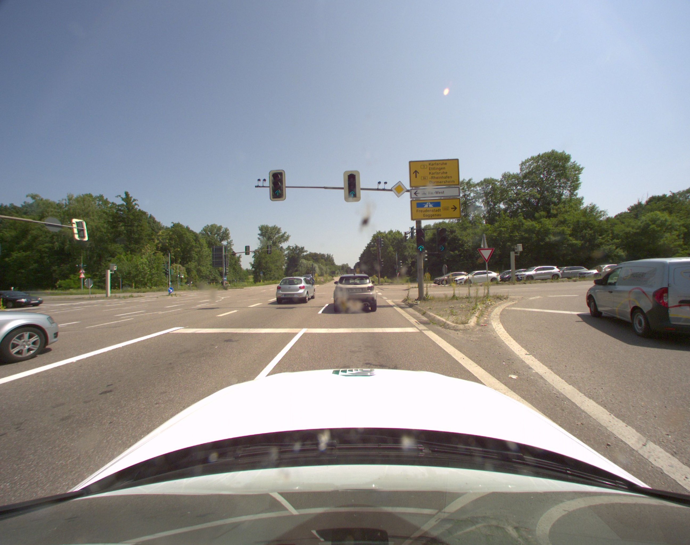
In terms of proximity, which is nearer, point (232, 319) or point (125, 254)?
point (232, 319)

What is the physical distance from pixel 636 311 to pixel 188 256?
3425 inches

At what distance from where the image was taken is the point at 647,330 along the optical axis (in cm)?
562

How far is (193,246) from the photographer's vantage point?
7463cm

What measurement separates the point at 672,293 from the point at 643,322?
80cm

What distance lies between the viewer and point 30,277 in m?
56.4

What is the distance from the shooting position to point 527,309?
9.83 meters

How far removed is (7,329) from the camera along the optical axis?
15.3 ft

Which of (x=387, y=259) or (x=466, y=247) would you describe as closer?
(x=466, y=247)

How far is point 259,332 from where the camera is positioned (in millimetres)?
6851

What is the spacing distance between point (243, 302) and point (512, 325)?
1328 cm

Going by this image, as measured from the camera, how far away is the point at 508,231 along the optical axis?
4675cm

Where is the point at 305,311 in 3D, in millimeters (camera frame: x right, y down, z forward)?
(-1888, 1682, 10928)

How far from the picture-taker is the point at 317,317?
30.3ft

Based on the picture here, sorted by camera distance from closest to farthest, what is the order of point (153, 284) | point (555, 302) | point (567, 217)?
point (555, 302), point (567, 217), point (153, 284)

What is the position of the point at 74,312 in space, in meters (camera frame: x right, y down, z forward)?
(-16.38, 2.41, 15.34)

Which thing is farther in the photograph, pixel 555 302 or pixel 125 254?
pixel 125 254

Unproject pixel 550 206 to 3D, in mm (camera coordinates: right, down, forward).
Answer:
(38163, -12033, 49111)

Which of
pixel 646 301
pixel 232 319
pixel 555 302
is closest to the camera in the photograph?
pixel 646 301

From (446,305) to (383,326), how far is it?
4.19 m

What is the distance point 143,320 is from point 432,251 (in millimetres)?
49100

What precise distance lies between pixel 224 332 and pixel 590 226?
5438 centimetres

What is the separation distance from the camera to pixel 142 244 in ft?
201
